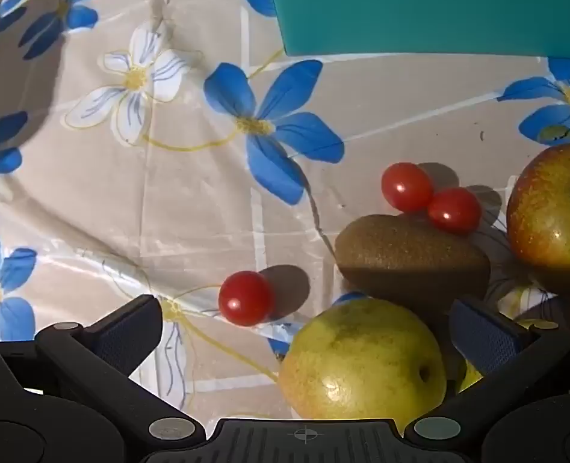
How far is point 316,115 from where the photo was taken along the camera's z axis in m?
0.262

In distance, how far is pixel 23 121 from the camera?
30.8 cm

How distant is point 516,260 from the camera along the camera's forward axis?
21.3 cm

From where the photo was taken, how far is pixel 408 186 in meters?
0.217

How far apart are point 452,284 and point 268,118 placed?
0.149 meters

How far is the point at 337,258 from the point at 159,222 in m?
0.112

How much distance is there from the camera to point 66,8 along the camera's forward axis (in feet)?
1.147

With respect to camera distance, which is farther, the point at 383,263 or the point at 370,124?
the point at 370,124

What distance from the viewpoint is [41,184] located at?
280mm

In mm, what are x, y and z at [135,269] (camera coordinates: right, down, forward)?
(-85, 22, 245)

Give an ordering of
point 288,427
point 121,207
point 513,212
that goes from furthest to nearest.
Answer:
point 121,207
point 513,212
point 288,427

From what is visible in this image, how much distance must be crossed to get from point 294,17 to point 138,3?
16.2cm

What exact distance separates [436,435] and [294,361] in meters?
0.115

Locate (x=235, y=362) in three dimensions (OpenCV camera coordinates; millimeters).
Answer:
(-25, 66, 221)

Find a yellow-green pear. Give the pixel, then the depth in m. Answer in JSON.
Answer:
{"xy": [363, 361], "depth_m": 0.158}

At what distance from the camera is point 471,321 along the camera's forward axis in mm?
115

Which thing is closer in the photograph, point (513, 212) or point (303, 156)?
point (513, 212)

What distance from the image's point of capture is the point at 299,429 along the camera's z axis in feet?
0.216
